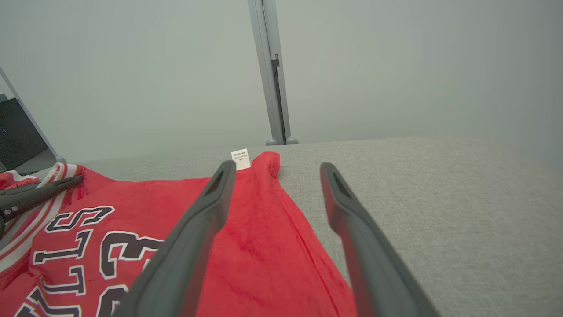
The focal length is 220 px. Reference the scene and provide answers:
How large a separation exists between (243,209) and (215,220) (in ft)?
0.571

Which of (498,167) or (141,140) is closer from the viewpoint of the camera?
(498,167)

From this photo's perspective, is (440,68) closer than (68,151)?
Yes

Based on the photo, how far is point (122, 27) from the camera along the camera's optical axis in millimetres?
598

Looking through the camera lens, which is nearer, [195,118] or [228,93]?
[228,93]

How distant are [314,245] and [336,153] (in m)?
0.192

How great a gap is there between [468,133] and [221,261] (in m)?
0.760

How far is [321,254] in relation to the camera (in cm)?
18.9

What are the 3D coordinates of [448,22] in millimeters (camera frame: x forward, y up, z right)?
(493, 322, 406)

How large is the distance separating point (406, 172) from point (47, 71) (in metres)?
1.092

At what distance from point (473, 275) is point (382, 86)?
21.05 inches

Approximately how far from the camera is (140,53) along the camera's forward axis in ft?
2.058

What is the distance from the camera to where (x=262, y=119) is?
689 millimetres

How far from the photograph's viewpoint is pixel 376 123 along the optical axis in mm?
649

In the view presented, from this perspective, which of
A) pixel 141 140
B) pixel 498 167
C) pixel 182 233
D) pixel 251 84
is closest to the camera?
pixel 182 233

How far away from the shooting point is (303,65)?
0.592 m

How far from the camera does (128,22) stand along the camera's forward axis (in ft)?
1.926

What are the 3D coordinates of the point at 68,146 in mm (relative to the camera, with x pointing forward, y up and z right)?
(860, 42, -872)

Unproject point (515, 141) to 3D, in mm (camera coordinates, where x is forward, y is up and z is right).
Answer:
(608, 43, 707)

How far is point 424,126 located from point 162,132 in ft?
2.813

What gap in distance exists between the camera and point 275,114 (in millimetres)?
678

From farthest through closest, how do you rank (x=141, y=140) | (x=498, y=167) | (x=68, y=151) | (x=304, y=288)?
(x=68, y=151)
(x=141, y=140)
(x=498, y=167)
(x=304, y=288)

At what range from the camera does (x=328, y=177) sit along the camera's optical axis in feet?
0.309
